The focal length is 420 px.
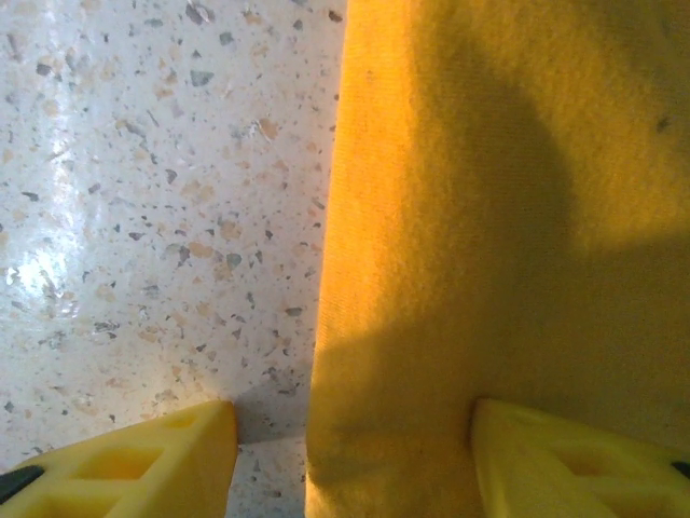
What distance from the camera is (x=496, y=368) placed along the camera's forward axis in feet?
0.29

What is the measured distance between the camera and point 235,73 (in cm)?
7.0

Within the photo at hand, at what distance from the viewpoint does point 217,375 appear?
0.09 meters

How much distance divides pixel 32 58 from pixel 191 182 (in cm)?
3.1

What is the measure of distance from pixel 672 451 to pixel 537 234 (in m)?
0.04

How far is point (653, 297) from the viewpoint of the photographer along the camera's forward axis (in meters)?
0.09

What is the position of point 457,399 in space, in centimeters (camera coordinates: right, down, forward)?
(2.4, 2.9, 8.9)

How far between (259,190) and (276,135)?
0.034ft

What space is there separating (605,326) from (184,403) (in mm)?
91

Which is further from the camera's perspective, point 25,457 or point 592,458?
point 25,457

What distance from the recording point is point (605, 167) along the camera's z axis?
0.258 ft

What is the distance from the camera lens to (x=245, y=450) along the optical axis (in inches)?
3.72

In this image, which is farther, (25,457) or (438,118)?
(25,457)

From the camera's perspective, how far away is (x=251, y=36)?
69 mm

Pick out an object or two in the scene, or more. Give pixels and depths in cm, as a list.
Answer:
- cloth (507, 216): 7.8 cm

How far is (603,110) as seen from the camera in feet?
0.25

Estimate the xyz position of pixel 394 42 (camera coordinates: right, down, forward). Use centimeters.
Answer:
(0.8, -3.6, 6.8)
